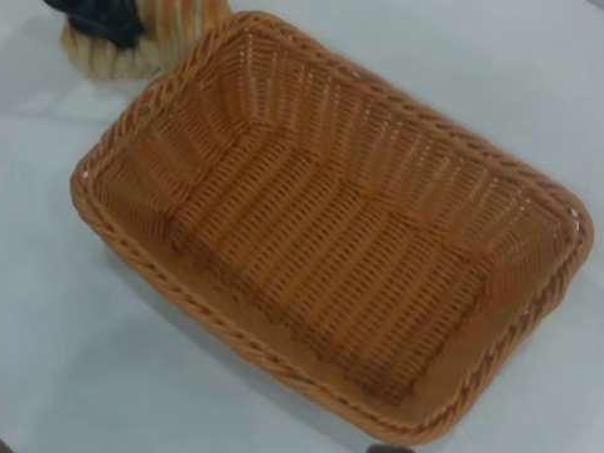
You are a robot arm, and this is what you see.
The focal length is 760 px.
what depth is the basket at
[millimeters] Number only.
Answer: 560
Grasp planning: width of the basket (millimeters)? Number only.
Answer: 289
